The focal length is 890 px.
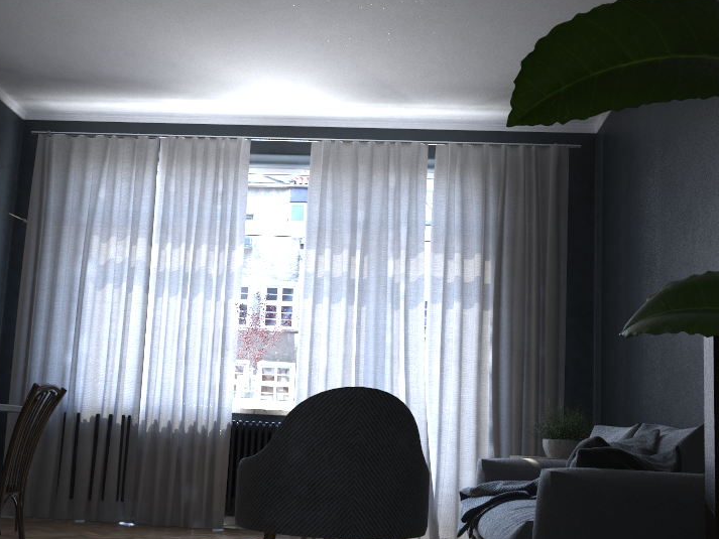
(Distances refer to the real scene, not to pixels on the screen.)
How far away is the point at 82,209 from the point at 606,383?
153 inches

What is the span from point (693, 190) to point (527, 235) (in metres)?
1.99

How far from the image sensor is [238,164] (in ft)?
21.1

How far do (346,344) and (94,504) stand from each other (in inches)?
81.3

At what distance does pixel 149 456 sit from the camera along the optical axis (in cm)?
611

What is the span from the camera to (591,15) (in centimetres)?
96

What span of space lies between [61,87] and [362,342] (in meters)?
2.77

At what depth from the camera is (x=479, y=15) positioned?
5018mm

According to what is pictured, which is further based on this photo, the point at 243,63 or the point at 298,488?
the point at 243,63

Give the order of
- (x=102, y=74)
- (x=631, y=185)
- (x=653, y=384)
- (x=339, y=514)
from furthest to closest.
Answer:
(x=102, y=74) → (x=631, y=185) → (x=653, y=384) → (x=339, y=514)

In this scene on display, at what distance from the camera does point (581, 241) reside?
21.2ft

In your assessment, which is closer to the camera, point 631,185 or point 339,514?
point 339,514

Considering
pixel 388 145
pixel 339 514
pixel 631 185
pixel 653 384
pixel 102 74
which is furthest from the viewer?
pixel 388 145

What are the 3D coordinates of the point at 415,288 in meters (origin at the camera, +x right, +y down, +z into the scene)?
(0.39, 0.13, 6.22)

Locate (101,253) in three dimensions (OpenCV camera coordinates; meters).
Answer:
(-1.86, -0.12, 6.38)

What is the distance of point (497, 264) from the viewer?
6.23 m

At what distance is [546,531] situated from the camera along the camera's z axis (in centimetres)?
285

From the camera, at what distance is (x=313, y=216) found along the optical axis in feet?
21.0

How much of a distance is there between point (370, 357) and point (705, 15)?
17.5 ft

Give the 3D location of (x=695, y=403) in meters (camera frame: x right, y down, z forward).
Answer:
(1.55, 0.62, 4.16)

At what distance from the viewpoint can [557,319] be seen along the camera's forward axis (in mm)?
6157

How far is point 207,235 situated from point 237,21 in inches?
68.1

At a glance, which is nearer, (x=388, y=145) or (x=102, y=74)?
(x=102, y=74)
